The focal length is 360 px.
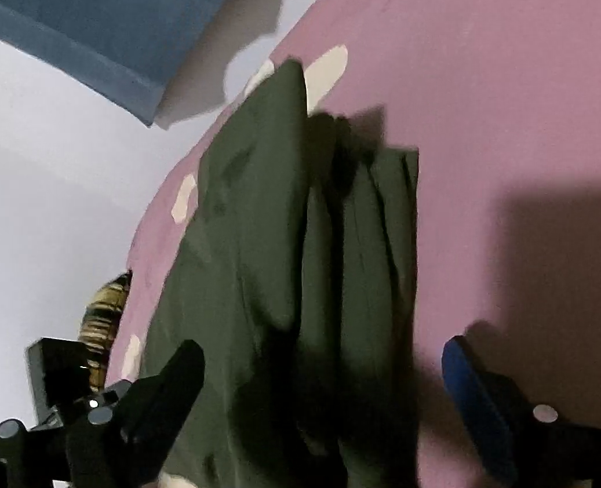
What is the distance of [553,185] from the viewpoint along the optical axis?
0.089 m

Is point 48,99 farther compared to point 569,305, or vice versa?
point 48,99

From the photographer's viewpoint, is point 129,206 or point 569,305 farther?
point 129,206

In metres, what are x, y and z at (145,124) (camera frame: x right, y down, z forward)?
(-0.447, -0.338, 0.911)

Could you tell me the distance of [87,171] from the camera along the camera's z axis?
3.922ft

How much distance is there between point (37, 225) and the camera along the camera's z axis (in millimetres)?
1129

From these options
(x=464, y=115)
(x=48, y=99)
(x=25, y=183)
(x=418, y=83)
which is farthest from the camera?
(x=25, y=183)

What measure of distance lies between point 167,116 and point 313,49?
716 mm

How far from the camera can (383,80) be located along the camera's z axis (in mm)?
197

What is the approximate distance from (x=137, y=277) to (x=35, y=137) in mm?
830

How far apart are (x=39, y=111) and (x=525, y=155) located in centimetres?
135.1

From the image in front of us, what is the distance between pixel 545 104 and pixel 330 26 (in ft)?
1.032

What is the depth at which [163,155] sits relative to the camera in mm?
1075

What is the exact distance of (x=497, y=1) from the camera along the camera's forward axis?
131 millimetres

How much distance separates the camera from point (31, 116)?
3.091ft

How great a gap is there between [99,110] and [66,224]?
543 mm

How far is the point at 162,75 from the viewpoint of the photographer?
0.689 metres

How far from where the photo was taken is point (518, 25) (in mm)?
116

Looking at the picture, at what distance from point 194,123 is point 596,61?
3.262 feet

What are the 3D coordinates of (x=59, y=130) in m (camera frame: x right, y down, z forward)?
(-0.855, -0.394, 0.999)

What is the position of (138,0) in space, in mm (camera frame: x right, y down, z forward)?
(-329, -474, 526)

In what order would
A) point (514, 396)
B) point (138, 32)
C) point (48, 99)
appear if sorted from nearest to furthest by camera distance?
point (514, 396), point (138, 32), point (48, 99)

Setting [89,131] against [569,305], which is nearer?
[569,305]
